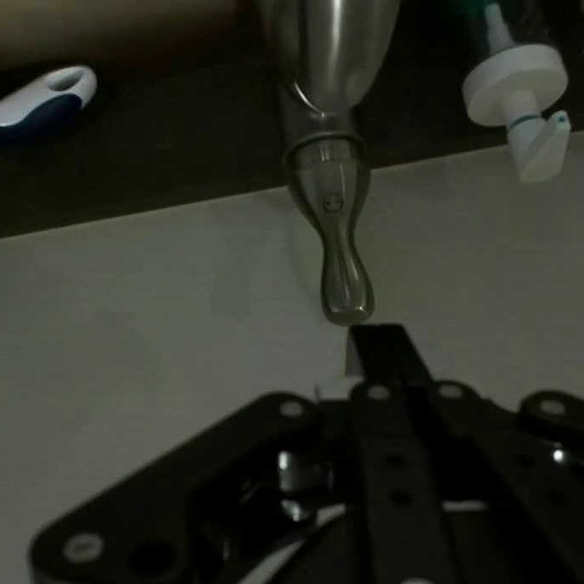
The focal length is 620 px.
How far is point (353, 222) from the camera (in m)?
0.343
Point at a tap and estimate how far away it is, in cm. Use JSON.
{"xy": [327, 35], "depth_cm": 20.7}
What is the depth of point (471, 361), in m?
0.446
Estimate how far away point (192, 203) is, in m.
0.485
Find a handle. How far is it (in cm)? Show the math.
Pixel: (41, 107)
Endpoints: (15, 92), (29, 138)
Apparent size = sqrt((29 - 15)^2 + (138 - 92)^2) = 48 px
Physical size: about 3.2 cm
Depth = focal length * physical size / apparent size = 620 * 3.2 / 48 = 41.3 cm
